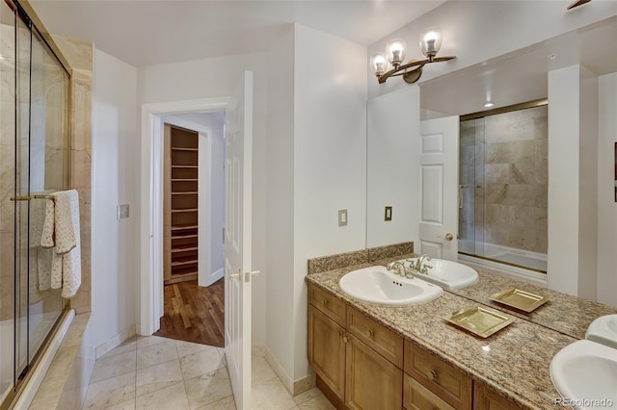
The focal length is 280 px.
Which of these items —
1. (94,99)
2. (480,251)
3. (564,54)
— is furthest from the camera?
(94,99)

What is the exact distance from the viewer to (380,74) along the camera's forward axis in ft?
6.06

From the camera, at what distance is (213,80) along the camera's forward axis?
7.52ft

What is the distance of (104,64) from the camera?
218cm

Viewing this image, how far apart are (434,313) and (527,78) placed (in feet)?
3.69

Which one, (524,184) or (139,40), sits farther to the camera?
(139,40)

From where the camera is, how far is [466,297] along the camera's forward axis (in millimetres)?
1358

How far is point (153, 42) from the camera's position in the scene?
6.61ft

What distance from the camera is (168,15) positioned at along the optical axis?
171 centimetres

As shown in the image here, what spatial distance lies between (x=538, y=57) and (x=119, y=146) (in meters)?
2.78

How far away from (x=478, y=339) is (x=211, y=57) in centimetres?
254

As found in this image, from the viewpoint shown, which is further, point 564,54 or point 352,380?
point 352,380

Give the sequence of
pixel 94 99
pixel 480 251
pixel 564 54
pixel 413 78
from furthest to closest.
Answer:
pixel 94 99, pixel 413 78, pixel 480 251, pixel 564 54

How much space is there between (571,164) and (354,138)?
1192mm

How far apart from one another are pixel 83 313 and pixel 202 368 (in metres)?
0.94

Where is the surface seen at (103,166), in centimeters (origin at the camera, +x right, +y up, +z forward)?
(-159, 30, 218)

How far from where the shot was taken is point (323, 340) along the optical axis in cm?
170

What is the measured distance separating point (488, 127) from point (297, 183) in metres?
1.06

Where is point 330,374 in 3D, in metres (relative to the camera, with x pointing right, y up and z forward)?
(0.13, -1.00, 1.64)

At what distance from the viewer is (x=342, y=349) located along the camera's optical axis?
153 cm

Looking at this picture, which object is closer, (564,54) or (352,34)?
(564,54)

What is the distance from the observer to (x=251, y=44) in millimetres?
2055

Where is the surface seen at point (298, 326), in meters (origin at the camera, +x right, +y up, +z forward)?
(-0.07, -0.80, 1.83)
